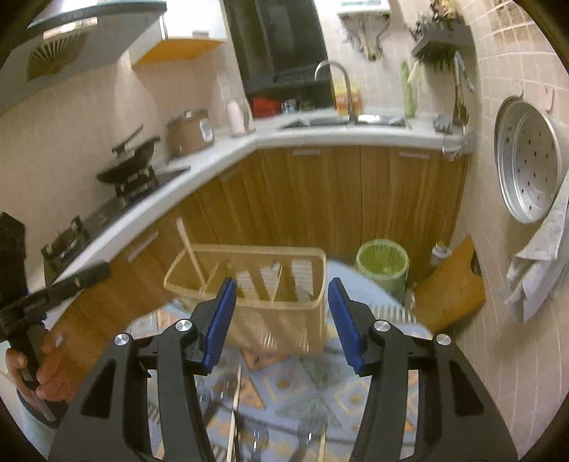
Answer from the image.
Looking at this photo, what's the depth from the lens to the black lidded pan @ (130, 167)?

The black lidded pan @ (130, 167) sits about 0.697 metres away.

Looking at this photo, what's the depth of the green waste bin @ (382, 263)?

The green waste bin @ (382, 263) sits about 1.095 metres away.

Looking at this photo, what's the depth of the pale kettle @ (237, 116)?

The pale kettle @ (237, 116) sits about 1.156 metres away.

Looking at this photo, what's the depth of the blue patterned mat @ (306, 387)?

The blue patterned mat @ (306, 387) sits about 0.241 metres away.

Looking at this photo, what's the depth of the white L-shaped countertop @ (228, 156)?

The white L-shaped countertop @ (228, 156) sits about 0.885 metres away.

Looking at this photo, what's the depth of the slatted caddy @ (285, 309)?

The slatted caddy @ (285, 309) sits about 0.197 metres away.

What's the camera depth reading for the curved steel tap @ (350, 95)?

Approximately 1.071 metres.

